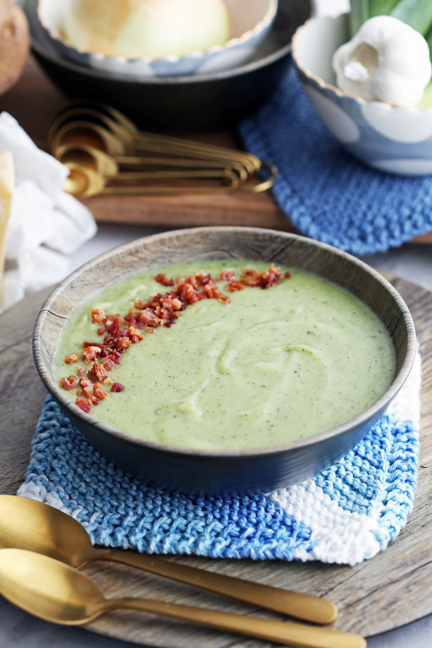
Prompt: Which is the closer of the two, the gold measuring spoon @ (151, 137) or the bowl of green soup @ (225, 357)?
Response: That would be the bowl of green soup.

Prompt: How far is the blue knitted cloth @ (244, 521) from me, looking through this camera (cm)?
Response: Somewhere near 47.8 cm.

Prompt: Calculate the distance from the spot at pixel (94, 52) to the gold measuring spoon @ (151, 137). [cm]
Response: I'd say 7.0 cm.

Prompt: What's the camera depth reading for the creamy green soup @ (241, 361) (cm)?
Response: Estimated at 51.4 cm.

